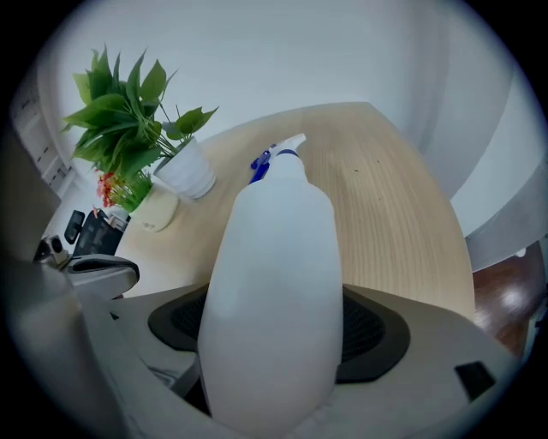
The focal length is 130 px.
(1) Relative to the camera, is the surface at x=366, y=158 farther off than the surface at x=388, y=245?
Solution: yes
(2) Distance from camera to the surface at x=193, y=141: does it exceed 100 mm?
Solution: yes
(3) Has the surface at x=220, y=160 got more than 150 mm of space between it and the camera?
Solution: yes
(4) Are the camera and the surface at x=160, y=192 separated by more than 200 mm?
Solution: yes
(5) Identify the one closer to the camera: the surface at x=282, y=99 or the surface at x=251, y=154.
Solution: surface at x=251, y=154
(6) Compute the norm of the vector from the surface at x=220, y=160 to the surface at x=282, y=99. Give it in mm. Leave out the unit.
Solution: 341
